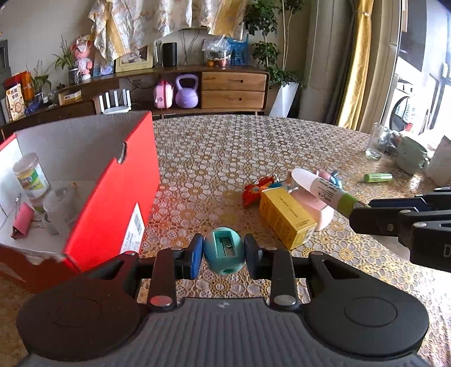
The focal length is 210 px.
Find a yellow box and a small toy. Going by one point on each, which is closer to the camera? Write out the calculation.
Yellow box: pixel (285, 216), depth: about 22.0 cm
Small toy: pixel (223, 245), depth: about 13.9 cm
Compare the depths: 13.9 < 22.0
Closer: small toy
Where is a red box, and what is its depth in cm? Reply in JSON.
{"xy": [82, 150], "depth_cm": 26.3}
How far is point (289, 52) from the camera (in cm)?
149.2
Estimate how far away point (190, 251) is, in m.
0.114
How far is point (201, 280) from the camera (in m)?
0.191
